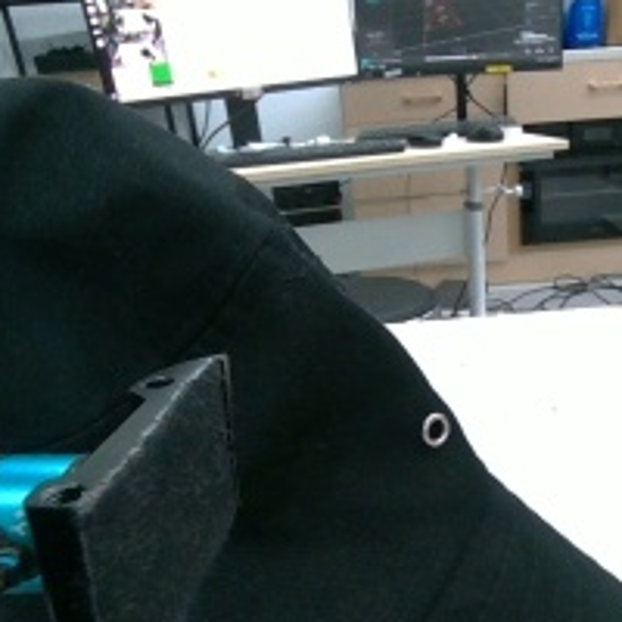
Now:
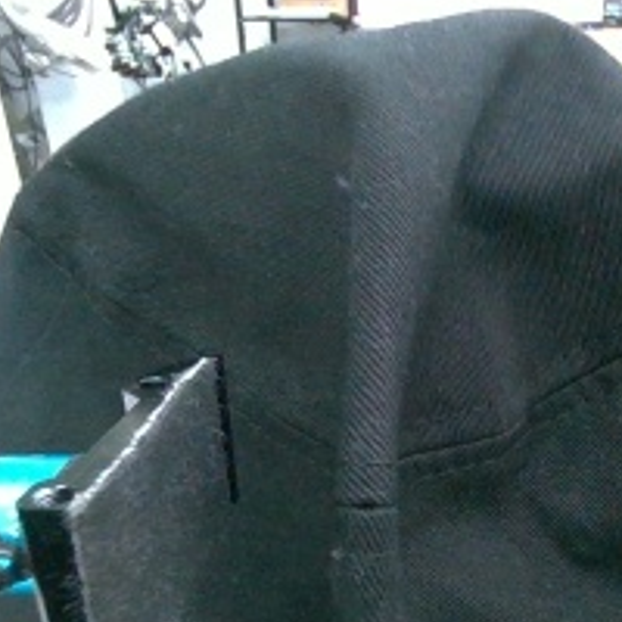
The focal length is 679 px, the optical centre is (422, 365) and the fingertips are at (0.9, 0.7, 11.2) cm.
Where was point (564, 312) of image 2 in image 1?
[128, 322]
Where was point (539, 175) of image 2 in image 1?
[65, 213]
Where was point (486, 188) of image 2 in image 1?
[21, 229]
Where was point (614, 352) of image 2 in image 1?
[179, 348]
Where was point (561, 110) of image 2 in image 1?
[78, 158]
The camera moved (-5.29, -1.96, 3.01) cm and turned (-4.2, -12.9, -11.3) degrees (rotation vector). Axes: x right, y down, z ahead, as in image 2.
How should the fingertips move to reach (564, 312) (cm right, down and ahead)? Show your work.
In image 1: (128, 322)
Lens distortion: small
Corrected for the turn = (128, 322) rotated by (4.2, 12.9, 11.3) degrees = (311, 237)
Parallax in x = 311 - 564 = -253 px
Pixels from centre = 311 - 422 = -111 px
Depth = (focal length * move right - pixels from centre * move ahead) / parallax = (679 * (-5.29) - (-111) * 3.01) / (-253) = (-3591.91 - (-334.11)) / (-253) = -3257.8 / (-253) = 12.9 cm
Right of the camera = (x - centre x) * depth / focal length = (564 - 422) * 12.9 / 679 = 2.7 cm
Down from the camera = (y - centre y) * depth / focal length = (312 - 365) * 12.9 / 679 = -1.0 cm
From the fingertips = (right, down, depth) - fingertips = (2.7, -1.0, 12.9) - (0.9, 0.7, 11.2) = (1.8, -1.7, 1.7) cm
Would the fingertips close on that exact spot? no
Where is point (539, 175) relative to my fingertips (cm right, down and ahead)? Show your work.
In image 1: (65, 213)
Lens distortion: small
Corrected for the turn = (65, 213) rotated by (4.2, 12.9, 11.3) degrees = (274, 125)
Parallax in x = 274 - 539 = -265 px
Pixels from centre = 274 - 422 = -148 px
Depth = (focal length * move right - pixels from centre * move ahead) / parallax = (679 * (-5.29) - (-148) * 3.01) / (-265) = (-3591.91 - (-445.48)) / (-265) = -3146.43 / (-265) = 11.9 cm
Right of the camera = (x - centre x) * depth / focal length = (539 - 422) * 11.9 / 679 = 2.1 cm
Down from the camera = (y - centre y) * depth / focal length = (175 - 365) * 11.9 / 679 = -3.3 cm
From the fingertips = (right, down, depth) - fingertips = (2.1, -3.3, 11.9) - (0.9, 0.7, 11.2) = (1.2, -4.0, 0.7) cm
Would the fingertips close on that exact spot? no
